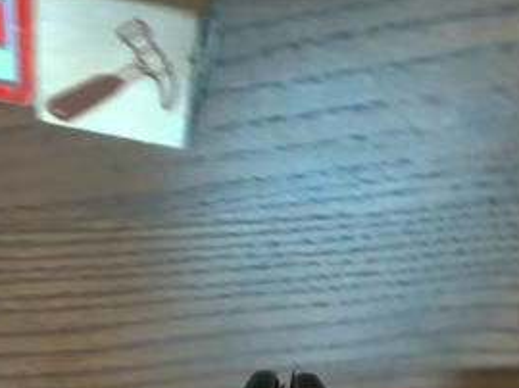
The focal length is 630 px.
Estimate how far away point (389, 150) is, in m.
0.16
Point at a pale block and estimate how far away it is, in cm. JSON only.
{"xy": [122, 0], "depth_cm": 11.3}
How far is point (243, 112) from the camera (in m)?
0.15
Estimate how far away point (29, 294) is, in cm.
19.3
